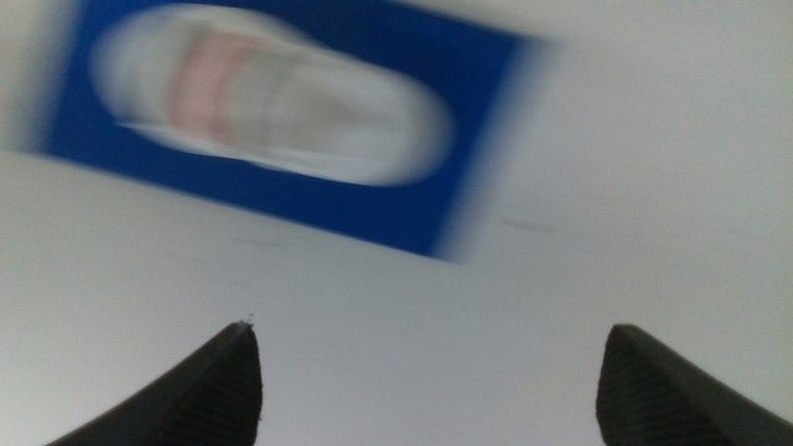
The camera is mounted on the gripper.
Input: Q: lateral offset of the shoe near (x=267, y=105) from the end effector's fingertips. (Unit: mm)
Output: Probably 61 millimetres left.
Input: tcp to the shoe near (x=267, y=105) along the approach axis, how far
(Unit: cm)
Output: 13.9 centimetres more.
